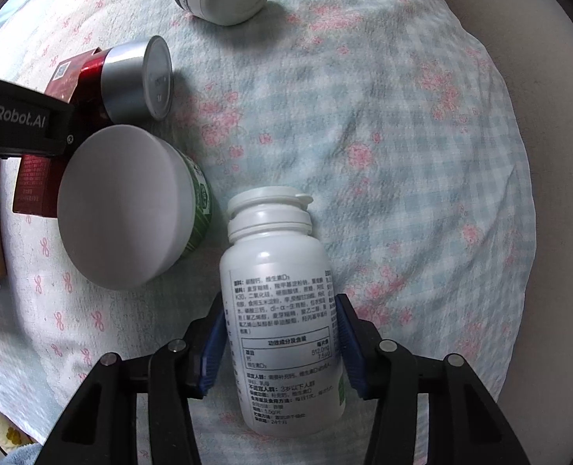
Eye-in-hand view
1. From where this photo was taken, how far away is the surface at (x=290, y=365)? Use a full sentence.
Relative to the camera, the surface at (x=290, y=365) sits at a depth of 8.2cm.
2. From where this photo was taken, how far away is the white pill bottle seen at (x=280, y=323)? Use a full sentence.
Relative to the camera, the white pill bottle seen at (x=280, y=323) sits at a depth of 8.5cm.
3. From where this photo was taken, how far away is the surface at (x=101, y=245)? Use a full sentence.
Relative to the camera, the surface at (x=101, y=245) sits at a depth of 7.6cm.
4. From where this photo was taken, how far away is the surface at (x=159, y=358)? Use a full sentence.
Relative to the camera, the surface at (x=159, y=358) sits at a depth of 6.4cm.
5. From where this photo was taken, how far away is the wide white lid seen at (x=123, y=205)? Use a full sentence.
Relative to the camera, the wide white lid seen at (x=123, y=205) sits at a depth of 7.6cm.
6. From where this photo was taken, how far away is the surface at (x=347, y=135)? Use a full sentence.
Relative to the camera, the surface at (x=347, y=135) sits at a depth of 12.4cm.
